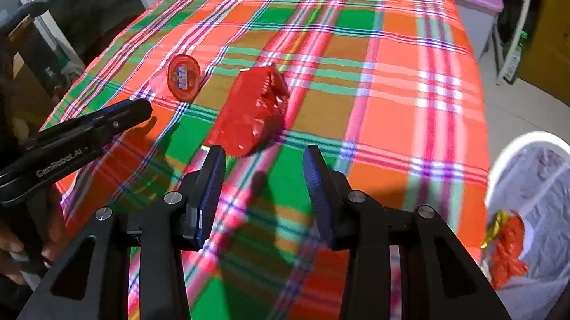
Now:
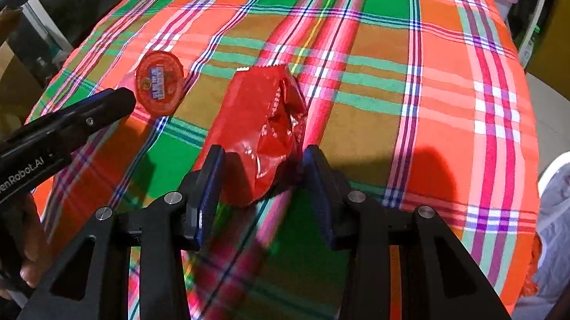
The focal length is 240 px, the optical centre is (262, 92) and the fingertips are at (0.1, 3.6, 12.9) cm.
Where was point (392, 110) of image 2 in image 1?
[350, 92]
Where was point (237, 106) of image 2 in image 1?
[240, 94]
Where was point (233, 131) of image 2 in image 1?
[236, 111]
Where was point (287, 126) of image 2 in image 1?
[274, 102]
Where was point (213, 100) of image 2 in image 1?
[222, 91]
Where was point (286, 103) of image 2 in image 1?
[273, 86]
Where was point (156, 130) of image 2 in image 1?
[179, 113]
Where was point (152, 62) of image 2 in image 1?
[178, 61]
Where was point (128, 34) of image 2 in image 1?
[148, 45]
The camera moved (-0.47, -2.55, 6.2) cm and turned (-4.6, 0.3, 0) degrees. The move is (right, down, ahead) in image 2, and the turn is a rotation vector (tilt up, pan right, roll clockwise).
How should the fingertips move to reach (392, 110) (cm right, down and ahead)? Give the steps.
Match in image 1: (350, 92)
Lens distortion: too large to triangulate
Depth by eye ≈ 12.4 cm
Right of the camera ≈ 7.6 cm
Down from the camera ≈ 1.0 cm
From the fingertips = (right, down, depth) - fingertips = (7.6, 1.0, 12.4) - (0.1, 3.6, 12.9) = (7.5, -2.6, -0.5) cm
If I closed now, would that point be between the fingertips? no
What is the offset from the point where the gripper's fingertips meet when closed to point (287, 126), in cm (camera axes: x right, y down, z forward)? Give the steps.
Match in image 1: (274, 102)
Lens distortion: small
With the camera's turn undone = (274, 102) rotated by (4.6, -0.3, 0) degrees = (273, 83)
Disparity in y = 83 - 126 = -43 px
Pixels from centre = 83 - 92 = -9 px
Depth = (focal length · move down - pixels from centre · move ahead) / disparity = (240 · (-2.55) - (-9) · 6.2) / (-43) = (-612 - (-55.8)) / (-43) = -556.2 / (-43) = 12.9 cm
Right of the camera = (x - centre x) · depth / focal length = (287 - 262) · 12.9 / 240 = 1.3 cm
Down from the camera = (y - centre y) · depth / focal length = (126 - 92) · 12.9 / 240 = 1.8 cm
From the fingertips = (right, down, depth) - fingertips = (1.3, 1.8, 12.9) - (0.1, 3.6, 12.9) = (1.2, -1.8, 0.0) cm
If I closed now, would that point be between the fingertips? maybe
